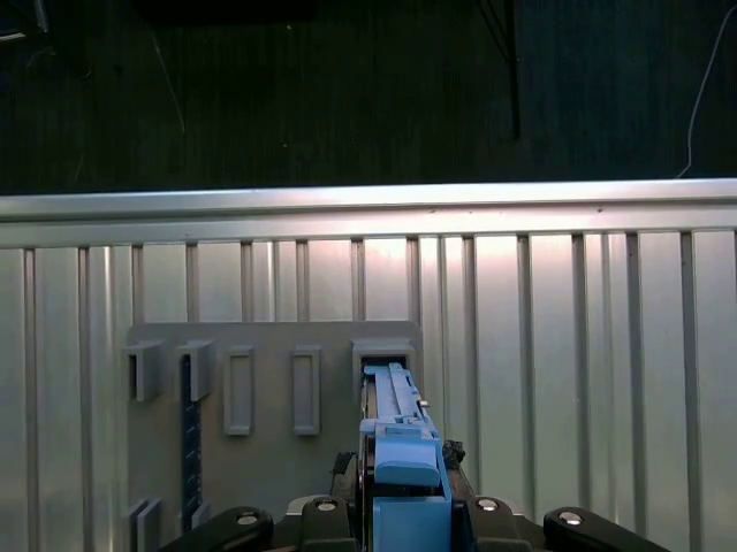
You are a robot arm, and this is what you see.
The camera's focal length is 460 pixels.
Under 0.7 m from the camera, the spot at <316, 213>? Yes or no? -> Yes.
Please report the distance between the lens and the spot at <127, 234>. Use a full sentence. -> The spot at <127, 234> sits 0.323 m from the camera.
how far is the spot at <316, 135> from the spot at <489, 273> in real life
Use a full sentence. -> The segment joining the spot at <489, 273> and the spot at <316, 135> has a length of 0.906 m.
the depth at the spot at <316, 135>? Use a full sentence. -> The depth of the spot at <316, 135> is 1.130 m.
